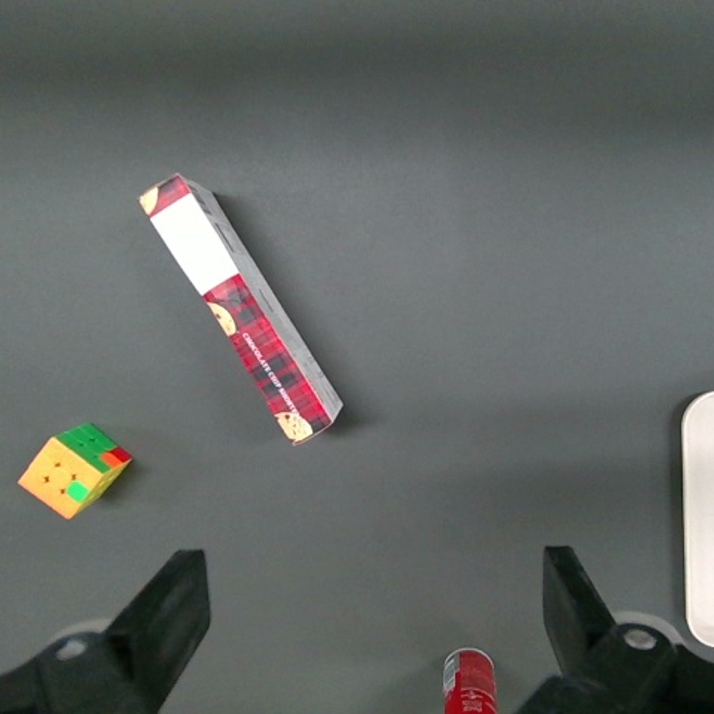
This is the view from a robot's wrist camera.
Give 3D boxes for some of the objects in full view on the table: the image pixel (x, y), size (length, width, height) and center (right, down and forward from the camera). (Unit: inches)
- red plaid cookie box: [189, 219]; [9.2, 2.0, 3.4]; [-3.5, -1.7, 20.4] in
- yellow puzzle cube: [78, 464]; [2.6, 2.6, 2.1]; [-10.2, 4.2, 22.6] in

